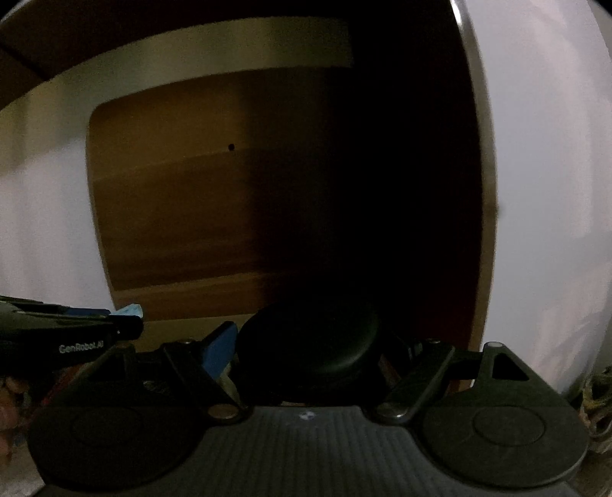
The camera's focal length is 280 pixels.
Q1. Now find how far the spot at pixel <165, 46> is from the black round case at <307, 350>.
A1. about 36.0 centimetres

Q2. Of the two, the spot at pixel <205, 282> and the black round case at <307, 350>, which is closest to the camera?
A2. the black round case at <307, 350>

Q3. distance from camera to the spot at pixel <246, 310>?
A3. about 31.8 centimetres

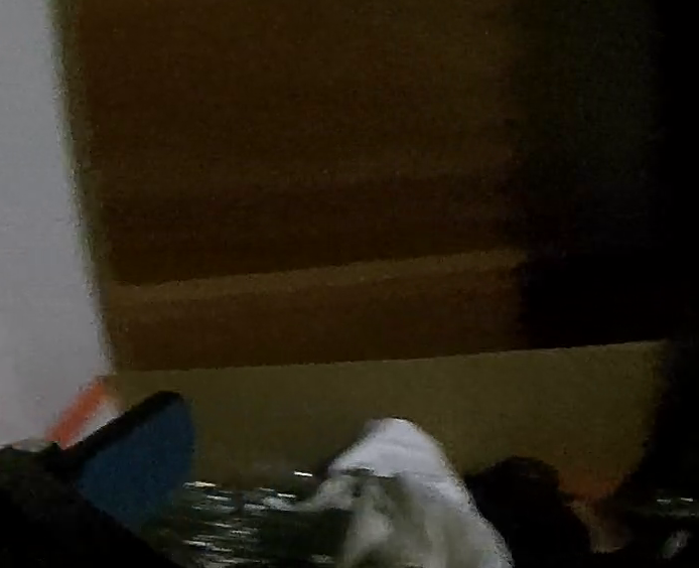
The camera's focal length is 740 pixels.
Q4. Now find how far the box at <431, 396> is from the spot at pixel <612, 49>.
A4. about 16.7 centimetres

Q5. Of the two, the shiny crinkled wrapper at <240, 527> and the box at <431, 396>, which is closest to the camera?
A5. the shiny crinkled wrapper

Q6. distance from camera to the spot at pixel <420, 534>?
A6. about 25.2 centimetres

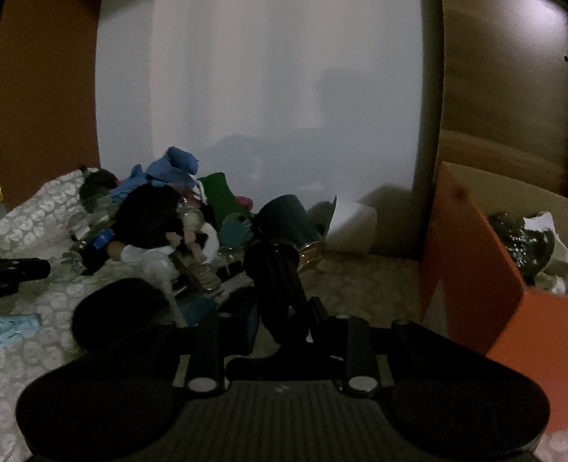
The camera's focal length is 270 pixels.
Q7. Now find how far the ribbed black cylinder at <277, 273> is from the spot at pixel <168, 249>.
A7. about 15.2 centimetres

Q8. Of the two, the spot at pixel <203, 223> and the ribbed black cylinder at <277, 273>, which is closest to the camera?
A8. the ribbed black cylinder at <277, 273>

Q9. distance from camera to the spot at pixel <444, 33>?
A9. about 18.0 centimetres

